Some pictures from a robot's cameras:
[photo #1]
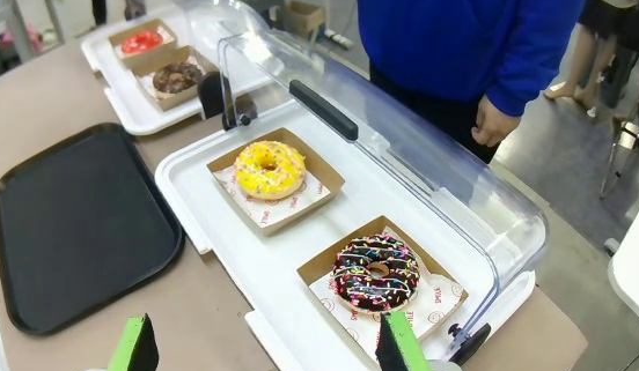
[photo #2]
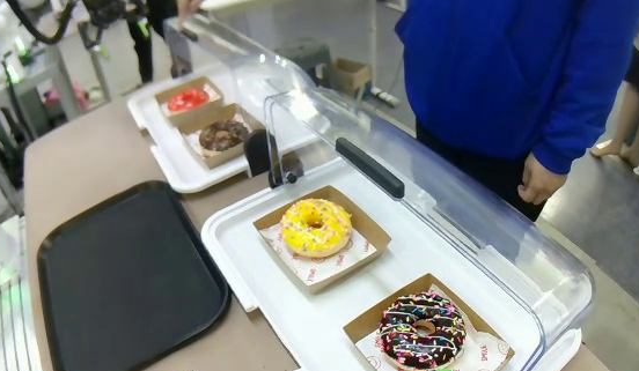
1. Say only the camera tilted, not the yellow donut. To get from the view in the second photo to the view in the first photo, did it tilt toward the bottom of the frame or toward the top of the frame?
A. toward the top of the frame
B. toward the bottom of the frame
B
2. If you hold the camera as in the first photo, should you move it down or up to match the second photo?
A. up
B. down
A
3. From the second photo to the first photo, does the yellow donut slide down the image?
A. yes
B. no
B
